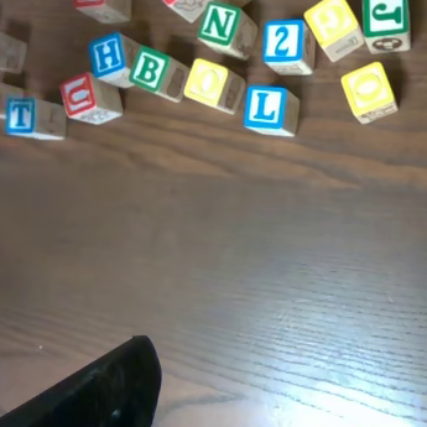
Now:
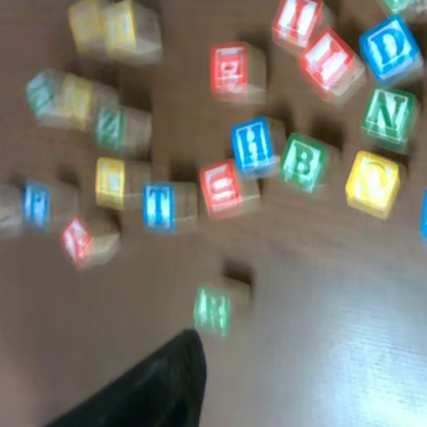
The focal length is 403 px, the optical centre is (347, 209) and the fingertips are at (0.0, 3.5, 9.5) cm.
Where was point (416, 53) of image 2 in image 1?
out of view
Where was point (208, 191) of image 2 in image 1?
[68, 102]
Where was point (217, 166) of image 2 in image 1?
[76, 79]
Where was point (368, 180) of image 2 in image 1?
[202, 84]
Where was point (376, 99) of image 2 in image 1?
[210, 14]
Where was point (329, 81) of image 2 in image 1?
out of view
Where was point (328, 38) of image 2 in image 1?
out of view
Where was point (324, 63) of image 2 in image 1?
out of view
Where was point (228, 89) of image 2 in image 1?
[90, 13]
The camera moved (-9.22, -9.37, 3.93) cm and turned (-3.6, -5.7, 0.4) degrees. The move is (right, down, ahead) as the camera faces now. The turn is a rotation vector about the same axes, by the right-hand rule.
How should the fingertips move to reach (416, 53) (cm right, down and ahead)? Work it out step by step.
Same point in image 1: out of view, so can't triangulate
Depth by eye: about 24.8 cm
Right of the camera = (x - centre x) * depth / focal length = (416 - 347) * 24.8 / 403 = 4.2 cm
Down from the camera = (y - centre y) * depth / focal length = (53 - 209) * 24.8 / 403 = -9.6 cm
Offset = (right, down, depth) - fingertips = (4.2, -9.6, 24.8) - (0.0, 3.5, 9.5) = (4.2, -13.1, 15.3) cm
Would closing now pinch that exact spot? no
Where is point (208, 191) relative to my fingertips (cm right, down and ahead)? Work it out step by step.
Same point in image 1: (68, 102)
Lens distortion: small
With the camera's turn undone = (68, 102) rotated by (3.6, 5.7, -0.4) degrees = (119, 84)
Disparity in y = 84 - 191 = -107 px
Pixels from centre = 84 - 209 = -125 px
Depth = (focal length * move down - pixels from centre * move ahead) / disparity = (403 * (-9.37) - (-125) * 3.93) / (-107) = (-3776.11 - (-491.25)) / (-107) = -3284.86 / (-107) = 30.7 cm
Right of the camera = (x - centre x) * depth / focal length = (208 - 347) * 30.7 / 403 = -10.6 cm
Down from the camera = (y - centre y) * depth / focal length = (191 - 209) * 30.7 / 403 = -1.4 cm
Offset = (right, down, depth) - fingertips = (-10.6, -1.4, 30.7) - (0.0, 3.5, 9.5) = (-10.6, -4.9, 21.2) cm
Would closing now pinch that exact spot? no
